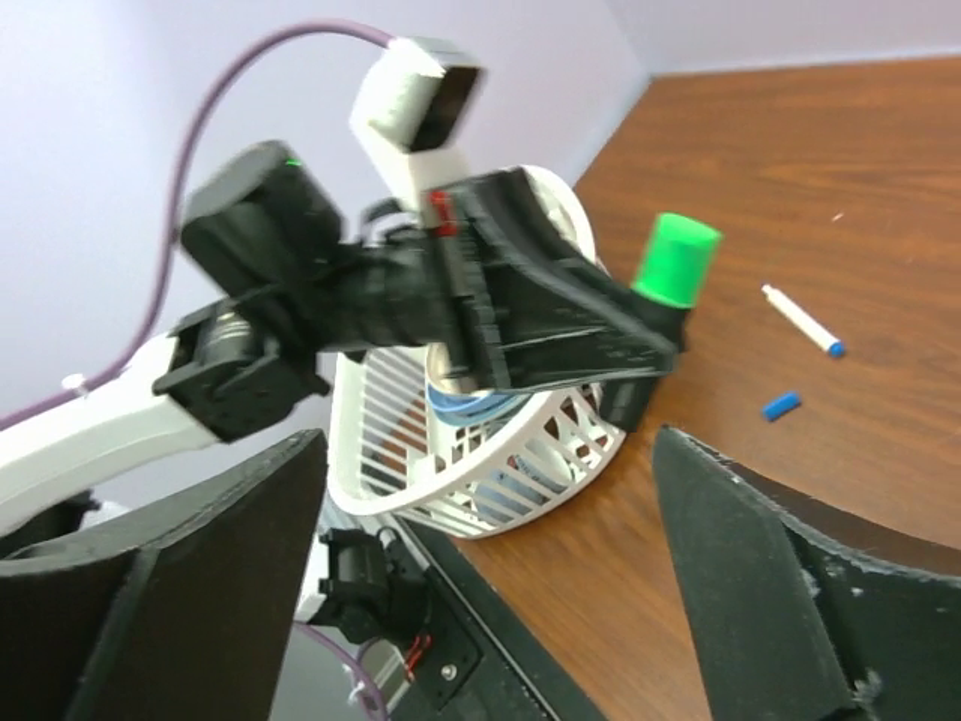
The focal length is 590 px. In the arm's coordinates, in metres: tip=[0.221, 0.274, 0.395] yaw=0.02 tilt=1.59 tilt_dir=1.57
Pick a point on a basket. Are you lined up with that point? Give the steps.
Basket: at (475, 479)
Going straight down, the gripper lands at: (850, 707)
Offset right in the image ≈ -0.197 m
Offset up in the image ≈ 0.171 m
Image right, in the arm's axes = (cos(yaw), sin(yaw)) = (cos(0.02), sin(0.02)) = (1.000, 0.020)
Image up, in the arm's axes = (-sin(yaw), cos(yaw)) = (-0.020, 1.000)
Move = offset right × image right + offset up × image up = -0.197 × (1.000, 0.020) + 0.171 × (-0.020, 1.000) = (-0.200, 0.167) m
Goal = tip + move = (0.221, 0.274) + (-0.200, 0.167) = (0.021, 0.441) m
Distance to move = √((-0.200)² + 0.167²) = 0.261 m
Lined up (within 0.02 m)? 0.261 ≥ 0.02, so no
